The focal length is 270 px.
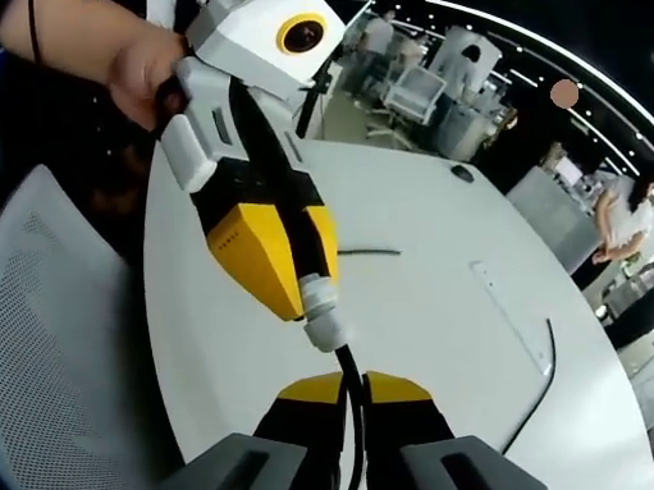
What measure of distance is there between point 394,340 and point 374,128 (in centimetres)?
315.1

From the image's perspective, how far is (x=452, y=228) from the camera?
1.954ft

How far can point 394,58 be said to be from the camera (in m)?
2.926

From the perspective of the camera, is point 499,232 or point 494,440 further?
point 499,232

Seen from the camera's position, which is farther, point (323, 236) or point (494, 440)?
point (494, 440)

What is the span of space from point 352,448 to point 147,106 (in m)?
0.337

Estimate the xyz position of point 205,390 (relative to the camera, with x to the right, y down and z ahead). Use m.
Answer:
(-0.125, 0.146, 0.226)

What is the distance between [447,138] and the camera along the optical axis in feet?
10.231

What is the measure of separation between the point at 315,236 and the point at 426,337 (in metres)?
0.312

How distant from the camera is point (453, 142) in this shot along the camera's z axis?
308.4 cm

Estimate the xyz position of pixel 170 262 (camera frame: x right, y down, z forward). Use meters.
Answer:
(-0.202, 0.023, 0.308)

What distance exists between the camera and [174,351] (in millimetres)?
240

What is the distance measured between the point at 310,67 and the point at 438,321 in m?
0.384

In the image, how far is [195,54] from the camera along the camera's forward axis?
0.096 meters

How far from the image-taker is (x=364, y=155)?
0.688 meters

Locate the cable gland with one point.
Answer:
(327, 323)

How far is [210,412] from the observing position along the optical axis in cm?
21.2

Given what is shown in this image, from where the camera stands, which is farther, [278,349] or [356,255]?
[356,255]
